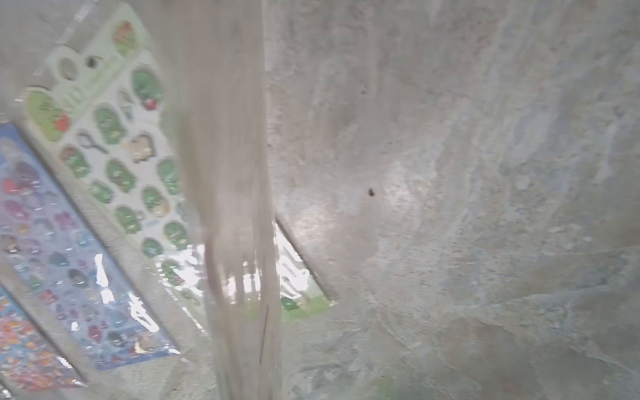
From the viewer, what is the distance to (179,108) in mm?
164

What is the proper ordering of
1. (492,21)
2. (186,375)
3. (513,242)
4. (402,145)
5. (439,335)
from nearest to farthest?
(492,21), (402,145), (513,242), (439,335), (186,375)

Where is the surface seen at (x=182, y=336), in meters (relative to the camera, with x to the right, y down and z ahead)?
(-0.107, 0.100, 0.236)

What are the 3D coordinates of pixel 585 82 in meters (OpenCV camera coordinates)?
(0.101, -0.042, 0.166)

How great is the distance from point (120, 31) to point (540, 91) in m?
0.186

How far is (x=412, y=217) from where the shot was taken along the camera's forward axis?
192 millimetres

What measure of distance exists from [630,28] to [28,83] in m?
0.266

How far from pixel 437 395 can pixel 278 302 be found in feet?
0.440

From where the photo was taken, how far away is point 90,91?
16.1cm

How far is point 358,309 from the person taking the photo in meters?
0.220

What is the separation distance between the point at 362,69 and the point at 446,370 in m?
0.191

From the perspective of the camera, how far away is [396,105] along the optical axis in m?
0.168

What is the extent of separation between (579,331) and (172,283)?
0.247 m

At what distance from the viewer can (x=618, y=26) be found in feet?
0.520

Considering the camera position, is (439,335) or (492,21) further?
(439,335)

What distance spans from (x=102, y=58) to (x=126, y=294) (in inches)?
5.94

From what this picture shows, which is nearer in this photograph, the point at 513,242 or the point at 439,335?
the point at 513,242

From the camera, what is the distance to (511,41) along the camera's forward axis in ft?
0.523

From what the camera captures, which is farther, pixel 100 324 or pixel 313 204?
pixel 100 324

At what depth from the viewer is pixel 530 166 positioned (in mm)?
181

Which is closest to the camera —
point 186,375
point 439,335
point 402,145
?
point 402,145

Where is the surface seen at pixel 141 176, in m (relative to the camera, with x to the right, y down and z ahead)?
(-0.105, -0.013, 0.181)

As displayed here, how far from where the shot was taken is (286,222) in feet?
0.635
